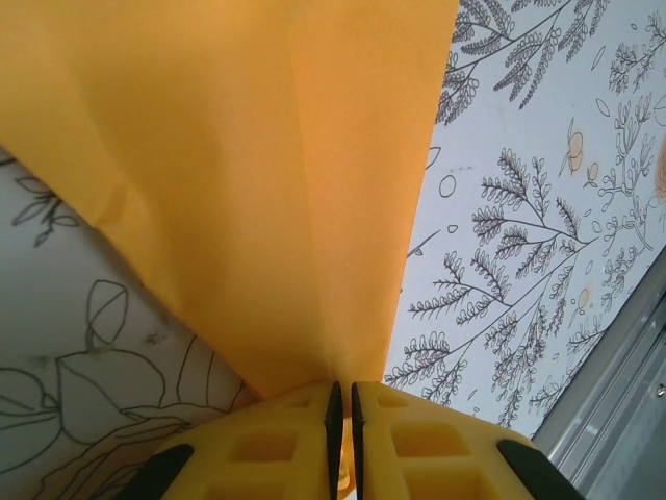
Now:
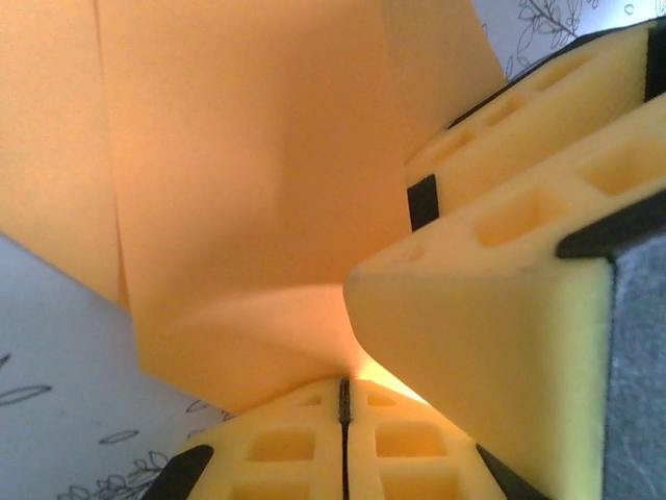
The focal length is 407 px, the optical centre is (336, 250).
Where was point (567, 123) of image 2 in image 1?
out of view
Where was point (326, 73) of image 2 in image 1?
out of view
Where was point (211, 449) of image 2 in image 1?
on the gripper
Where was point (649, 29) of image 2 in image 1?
moved
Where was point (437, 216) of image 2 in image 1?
out of view
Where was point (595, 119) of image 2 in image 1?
out of view
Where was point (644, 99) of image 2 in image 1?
out of view
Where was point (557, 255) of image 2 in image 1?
out of view
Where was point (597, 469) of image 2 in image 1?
out of view
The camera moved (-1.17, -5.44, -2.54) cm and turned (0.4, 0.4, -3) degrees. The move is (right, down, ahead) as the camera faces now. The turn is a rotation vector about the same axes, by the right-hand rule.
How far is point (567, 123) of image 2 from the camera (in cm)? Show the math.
In image 1: out of view, so can't triangulate
Estimated depth ≈ 7.0 cm
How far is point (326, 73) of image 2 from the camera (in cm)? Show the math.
In image 1: out of view, so can't triangulate
Estimated depth ≈ 7.2 cm
